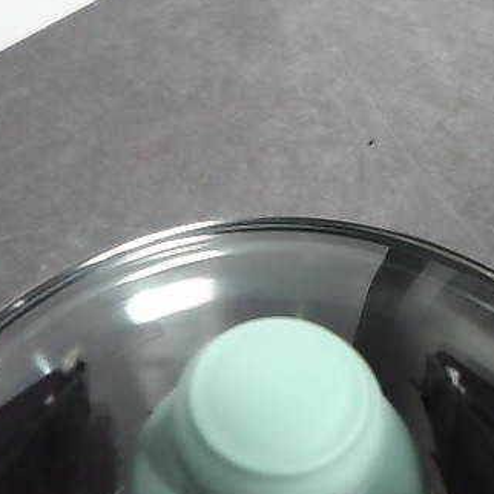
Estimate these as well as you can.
range to the lid seen at (135, 309) from gripper tips:
6.0 centimeters
